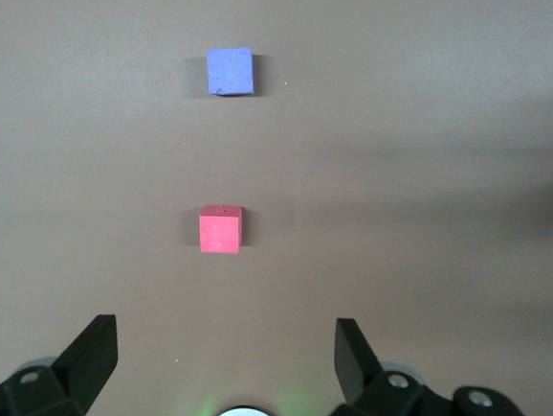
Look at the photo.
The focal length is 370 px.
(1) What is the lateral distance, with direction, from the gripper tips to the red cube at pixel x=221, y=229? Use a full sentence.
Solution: In the left-right direction, the red cube at pixel x=221, y=229 is displaced from the claw by 3 centimetres to the left.
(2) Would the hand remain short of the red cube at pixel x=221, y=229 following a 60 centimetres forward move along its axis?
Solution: no
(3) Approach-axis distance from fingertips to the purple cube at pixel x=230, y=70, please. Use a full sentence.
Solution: In the pointing direction, the distance still to close between the jaws and the purple cube at pixel x=230, y=70 is 37 centimetres.
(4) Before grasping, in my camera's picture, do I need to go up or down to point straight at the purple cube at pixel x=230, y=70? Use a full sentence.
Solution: In the camera picture, the jaws need to travel toward the purple cube at pixel x=230, y=70 by going up.
